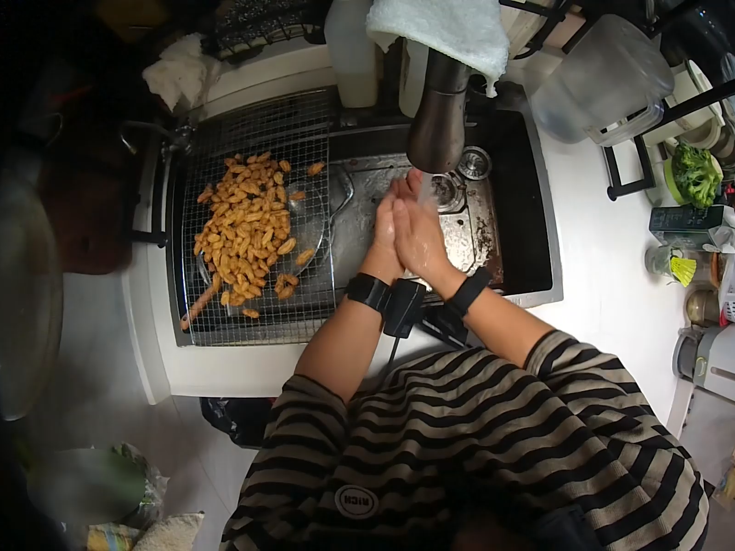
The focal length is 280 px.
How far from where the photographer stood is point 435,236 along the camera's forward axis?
339 millimetres

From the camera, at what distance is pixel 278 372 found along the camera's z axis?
1.430 ft

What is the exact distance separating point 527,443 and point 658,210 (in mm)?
623

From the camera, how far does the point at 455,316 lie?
0.334m

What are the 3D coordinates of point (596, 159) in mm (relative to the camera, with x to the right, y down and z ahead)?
(452, -252, 399)

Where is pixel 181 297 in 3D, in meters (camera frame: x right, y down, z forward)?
(-0.360, 0.034, 0.453)

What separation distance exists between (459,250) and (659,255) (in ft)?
1.559

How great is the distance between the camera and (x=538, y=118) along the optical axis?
0.403 m

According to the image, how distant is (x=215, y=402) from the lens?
0.563 m

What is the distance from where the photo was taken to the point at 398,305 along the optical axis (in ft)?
1.070

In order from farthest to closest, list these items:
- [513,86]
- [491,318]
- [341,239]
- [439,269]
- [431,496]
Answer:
[341,239]
[513,86]
[439,269]
[491,318]
[431,496]

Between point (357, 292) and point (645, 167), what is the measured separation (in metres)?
0.547

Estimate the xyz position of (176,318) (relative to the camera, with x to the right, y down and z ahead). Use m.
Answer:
(-0.380, 0.075, 0.457)

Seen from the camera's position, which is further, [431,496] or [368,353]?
[368,353]

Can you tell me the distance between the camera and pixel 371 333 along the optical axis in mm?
337

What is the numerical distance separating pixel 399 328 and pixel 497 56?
0.944ft

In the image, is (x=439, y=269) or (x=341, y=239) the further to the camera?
(x=341, y=239)

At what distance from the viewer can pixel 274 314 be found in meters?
0.444

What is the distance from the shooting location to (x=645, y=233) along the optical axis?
398 mm

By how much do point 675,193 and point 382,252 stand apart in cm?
63.5

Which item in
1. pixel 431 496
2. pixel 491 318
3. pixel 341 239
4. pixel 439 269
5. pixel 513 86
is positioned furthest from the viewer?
pixel 341 239

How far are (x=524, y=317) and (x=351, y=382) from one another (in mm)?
220
